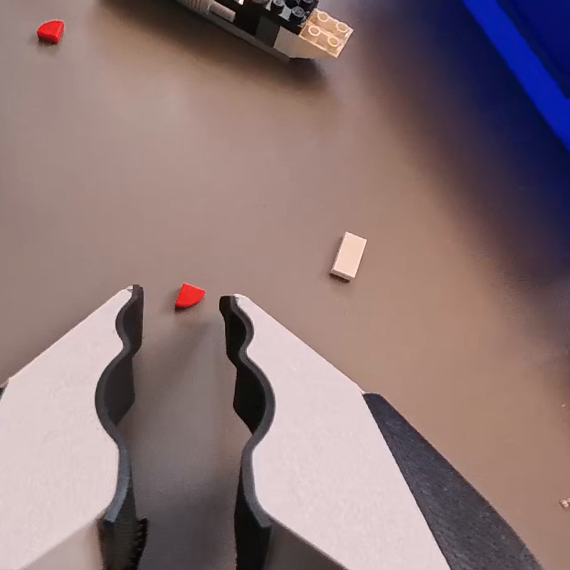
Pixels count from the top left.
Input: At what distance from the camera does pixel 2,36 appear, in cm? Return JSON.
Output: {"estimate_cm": 17.7}
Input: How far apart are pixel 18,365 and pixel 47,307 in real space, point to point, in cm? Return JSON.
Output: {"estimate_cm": 2.0}
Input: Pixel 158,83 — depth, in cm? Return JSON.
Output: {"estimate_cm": 18.8}
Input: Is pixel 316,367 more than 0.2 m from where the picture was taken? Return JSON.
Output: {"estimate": false}
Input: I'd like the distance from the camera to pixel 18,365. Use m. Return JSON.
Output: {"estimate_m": 0.133}
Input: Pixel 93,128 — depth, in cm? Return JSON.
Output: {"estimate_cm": 17.3}
